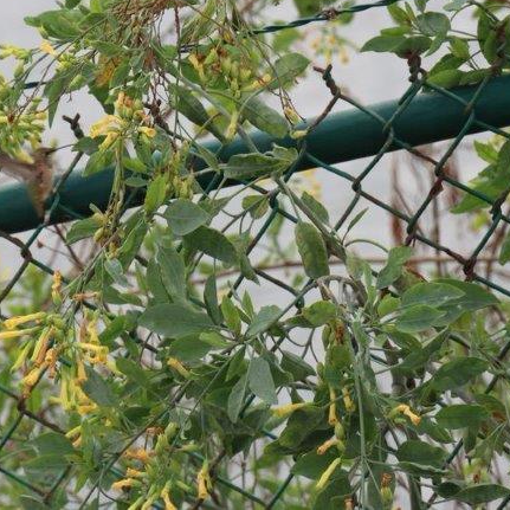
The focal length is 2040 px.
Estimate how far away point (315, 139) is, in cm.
140.9
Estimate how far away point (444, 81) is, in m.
1.418
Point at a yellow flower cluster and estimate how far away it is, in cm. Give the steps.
Location: (53, 353)
Opposite edges: (18, 315), (97, 407)
Size in pixels = sqrt((97 - 18)**2 + (407 - 315)**2) = 121 px
Physical size ~ 7.6 cm
Depth = focal length * physical size / size in pixels = 2040 * 7.6 / 121 = 128.1 cm
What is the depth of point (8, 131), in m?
1.339
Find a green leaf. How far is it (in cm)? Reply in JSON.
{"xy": [477, 494], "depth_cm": 133.7}
